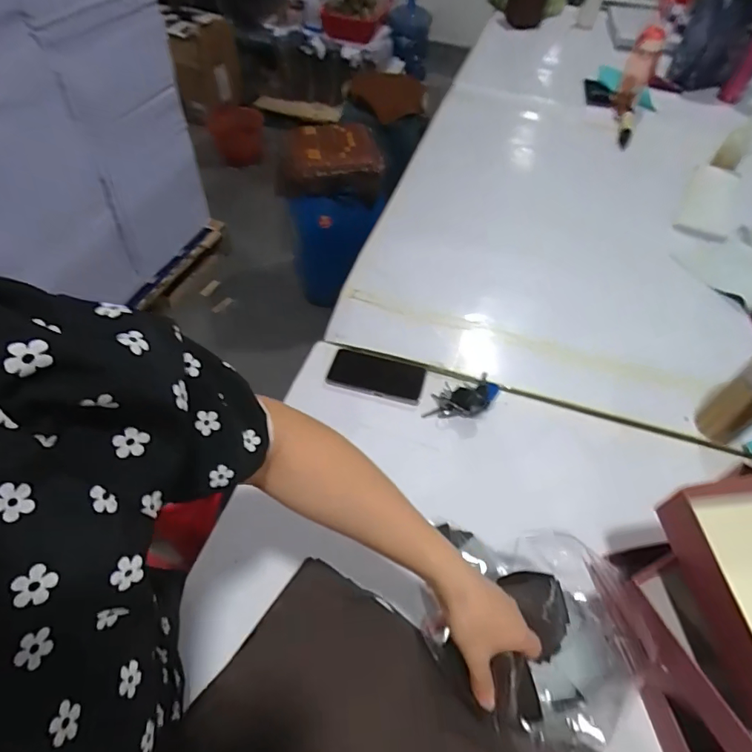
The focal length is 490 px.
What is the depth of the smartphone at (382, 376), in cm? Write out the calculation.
Edge pixels: (331, 364), (422, 386)
Physical size across the line of sight: about 16.1 cm
Size in pixels = sqrt((422 - 331)^2 + (386 - 364)^2) = 94 px
Depth = focal length * physical size / size in pixels = 490 * 16.1 / 94 = 83.9 cm
